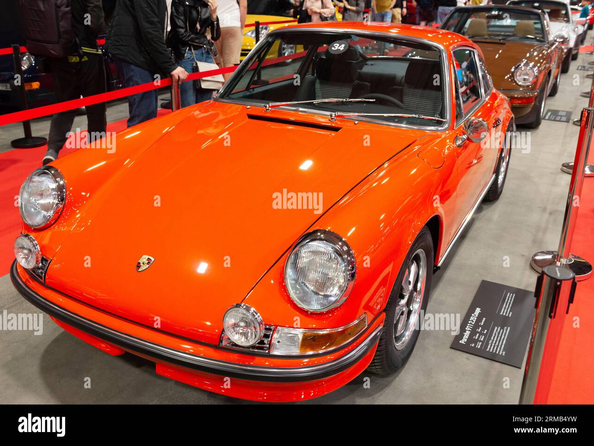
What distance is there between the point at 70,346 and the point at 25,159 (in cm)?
324

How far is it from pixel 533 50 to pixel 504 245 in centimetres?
348

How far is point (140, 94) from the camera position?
4380 mm

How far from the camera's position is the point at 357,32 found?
315 centimetres

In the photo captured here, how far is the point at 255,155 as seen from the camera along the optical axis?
8.50ft

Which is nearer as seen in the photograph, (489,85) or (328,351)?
(328,351)

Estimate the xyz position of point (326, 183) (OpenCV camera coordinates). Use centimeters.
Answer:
(13, -17, 233)

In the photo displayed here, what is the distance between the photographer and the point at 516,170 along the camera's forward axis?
5.29 m

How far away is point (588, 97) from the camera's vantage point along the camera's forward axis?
8512 mm

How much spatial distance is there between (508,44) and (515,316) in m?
4.55

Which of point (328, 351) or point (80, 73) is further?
point (80, 73)

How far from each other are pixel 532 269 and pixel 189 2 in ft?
10.9

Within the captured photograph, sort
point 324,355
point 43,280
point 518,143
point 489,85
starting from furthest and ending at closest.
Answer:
point 518,143 > point 489,85 > point 43,280 > point 324,355

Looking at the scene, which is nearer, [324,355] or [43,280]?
[324,355]

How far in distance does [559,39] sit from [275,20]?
4733mm

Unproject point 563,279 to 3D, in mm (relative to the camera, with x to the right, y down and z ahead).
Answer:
(822, 176, 1621)

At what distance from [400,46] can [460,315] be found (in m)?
1.62

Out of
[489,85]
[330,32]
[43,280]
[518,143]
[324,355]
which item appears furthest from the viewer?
[518,143]

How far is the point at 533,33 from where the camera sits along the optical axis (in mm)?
6728

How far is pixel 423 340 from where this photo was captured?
2.75 m

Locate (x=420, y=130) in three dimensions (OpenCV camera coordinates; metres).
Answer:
(0.64, -0.48, 2.73)

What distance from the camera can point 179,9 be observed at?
432cm

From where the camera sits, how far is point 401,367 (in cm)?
248
